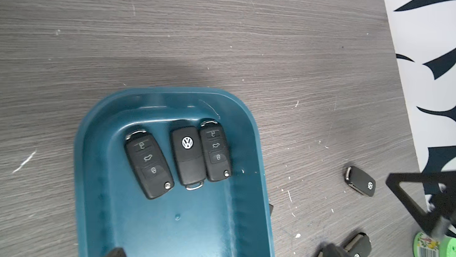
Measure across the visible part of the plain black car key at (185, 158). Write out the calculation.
Physical size ≈ 3.1 cm
Edge pixels: (175, 161), (202, 155)
Size in pixels = √((202 - 175)² + (161 - 155)²) = 28 px
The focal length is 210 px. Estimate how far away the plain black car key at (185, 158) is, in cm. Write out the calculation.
Depth = focal length × physical size / size in pixels = 210 × 3.1 / 28 = 23.2 cm
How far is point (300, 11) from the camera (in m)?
0.376
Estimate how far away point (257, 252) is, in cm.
22.9
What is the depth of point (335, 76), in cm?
39.7
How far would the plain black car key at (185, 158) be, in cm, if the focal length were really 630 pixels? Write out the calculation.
Depth = focal length × physical size / size in pixels = 630 × 3.1 / 28 = 69.8 cm
